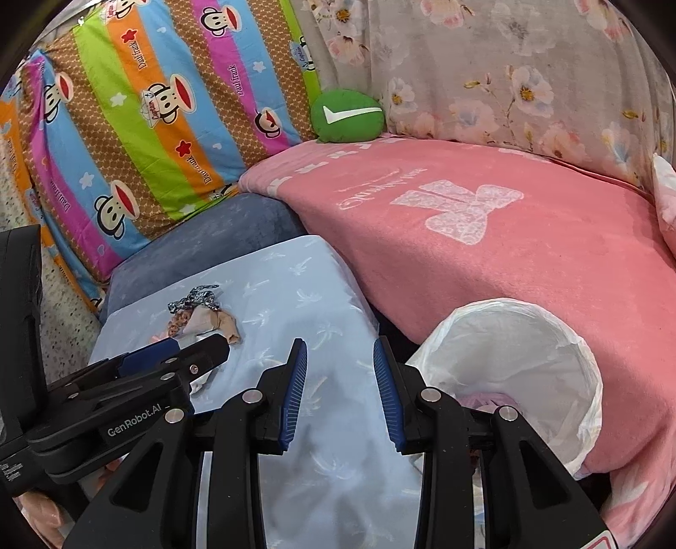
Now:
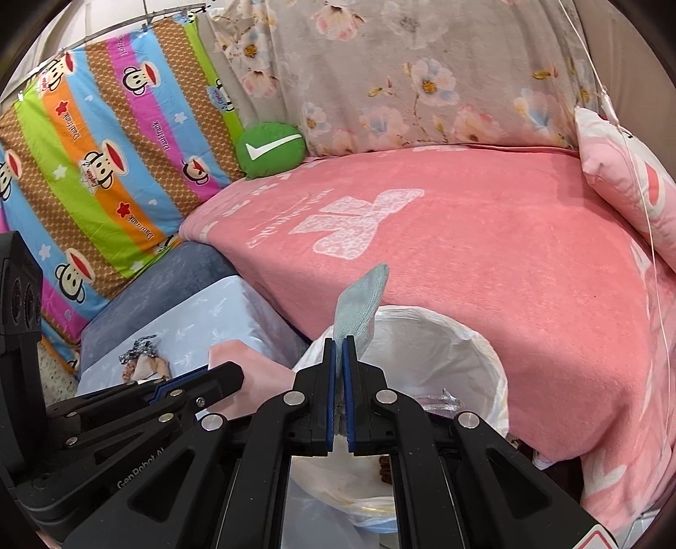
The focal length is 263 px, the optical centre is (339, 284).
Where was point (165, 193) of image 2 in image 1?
[232, 139]
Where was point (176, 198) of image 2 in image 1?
[242, 147]
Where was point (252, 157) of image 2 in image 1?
[328, 121]
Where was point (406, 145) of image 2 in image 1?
[491, 143]
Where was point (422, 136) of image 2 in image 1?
[509, 138]
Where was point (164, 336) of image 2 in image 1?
[227, 288]
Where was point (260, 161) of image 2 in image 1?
[335, 126]
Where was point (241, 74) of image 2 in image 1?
[329, 36]
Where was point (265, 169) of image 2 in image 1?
[340, 136]
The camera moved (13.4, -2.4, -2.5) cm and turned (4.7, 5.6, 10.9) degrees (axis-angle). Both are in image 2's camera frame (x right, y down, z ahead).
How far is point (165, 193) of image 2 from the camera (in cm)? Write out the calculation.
Same point in image 1: (232, 139)
Lens distortion: too large to triangulate
Estimated depth ≈ 92.2 cm
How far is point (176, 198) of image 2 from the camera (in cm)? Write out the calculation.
Same point in image 1: (242, 147)
Lens distortion: too large to triangulate
Estimated depth ≈ 97.4 cm
